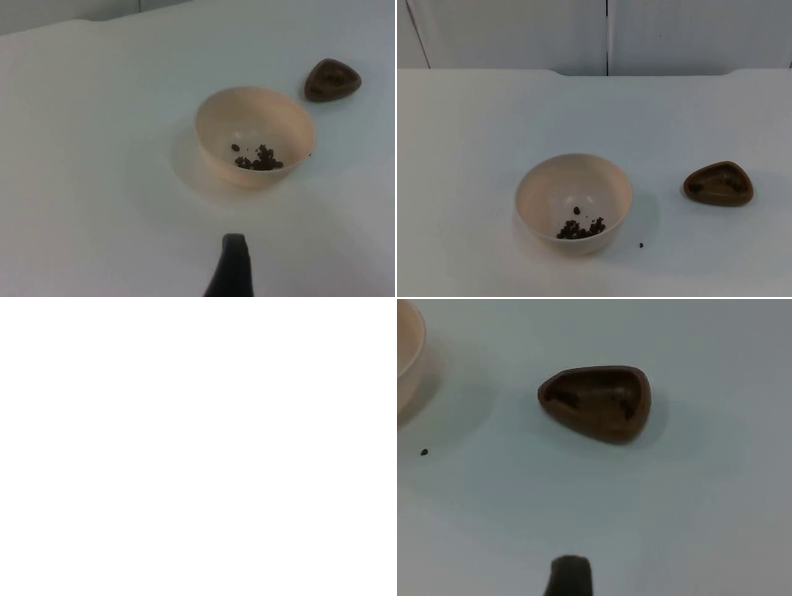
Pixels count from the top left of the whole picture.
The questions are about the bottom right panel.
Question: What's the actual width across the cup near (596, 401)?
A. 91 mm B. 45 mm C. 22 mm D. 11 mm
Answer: A

